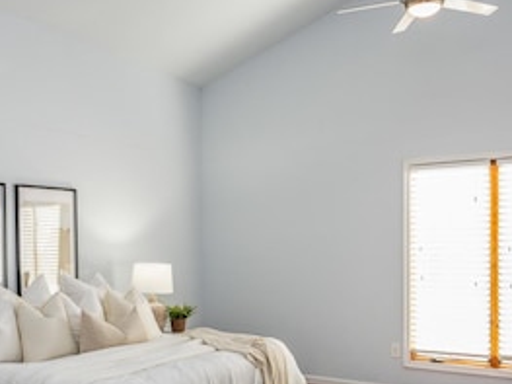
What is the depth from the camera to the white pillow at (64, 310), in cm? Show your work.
Edge pixels: (39, 307), (78, 340)
Actual span parallel to the image plane: about 34.2 cm
Span in pixels = sqrt((78 - 39)^2 + (340 - 307)^2) = 51 px
Focal length: about 620 px
Depth = focal length * actual span / span in pixels = 620 * 34.2 / 51 = 415.8 cm
